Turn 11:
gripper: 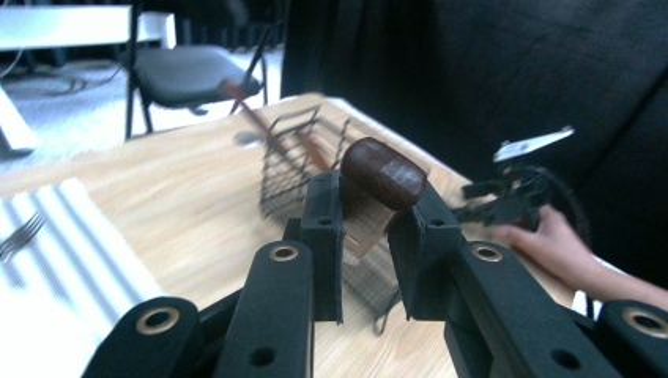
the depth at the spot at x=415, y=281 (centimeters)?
8.2 centimeters

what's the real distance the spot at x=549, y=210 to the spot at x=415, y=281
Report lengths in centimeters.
47.3 centimeters

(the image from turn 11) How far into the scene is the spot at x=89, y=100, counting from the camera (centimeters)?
170.8 centimeters

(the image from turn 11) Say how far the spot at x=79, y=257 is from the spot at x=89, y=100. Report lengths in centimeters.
175.2 centimeters

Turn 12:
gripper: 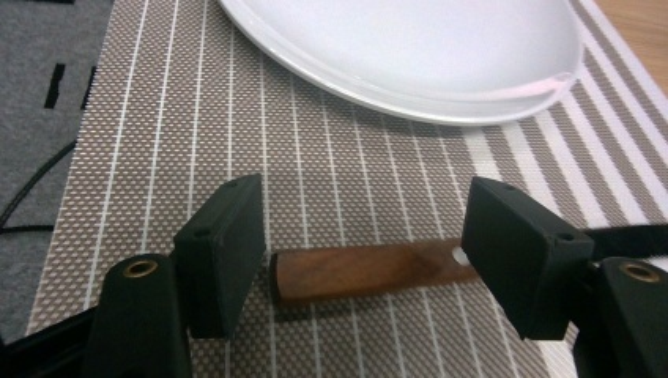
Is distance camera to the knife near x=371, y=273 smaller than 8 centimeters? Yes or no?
no

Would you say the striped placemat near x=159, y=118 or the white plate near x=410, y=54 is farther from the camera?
the white plate

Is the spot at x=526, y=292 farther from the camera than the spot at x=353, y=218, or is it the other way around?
the spot at x=353, y=218

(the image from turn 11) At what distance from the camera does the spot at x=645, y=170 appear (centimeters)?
102.0 centimeters

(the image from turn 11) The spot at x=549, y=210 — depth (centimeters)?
46.6 centimeters

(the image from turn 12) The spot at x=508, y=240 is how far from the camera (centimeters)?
8.0 centimeters

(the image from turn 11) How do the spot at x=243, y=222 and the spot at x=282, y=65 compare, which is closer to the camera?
the spot at x=243, y=222

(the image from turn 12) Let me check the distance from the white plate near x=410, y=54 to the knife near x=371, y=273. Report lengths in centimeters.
11.9 centimeters

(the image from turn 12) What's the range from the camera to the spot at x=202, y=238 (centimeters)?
6.5 centimeters

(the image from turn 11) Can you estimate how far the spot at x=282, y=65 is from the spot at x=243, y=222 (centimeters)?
130.8 centimeters

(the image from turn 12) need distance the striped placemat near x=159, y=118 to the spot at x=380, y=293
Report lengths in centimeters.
10.4 centimeters

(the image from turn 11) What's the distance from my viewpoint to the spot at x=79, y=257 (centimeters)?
34.8 centimeters

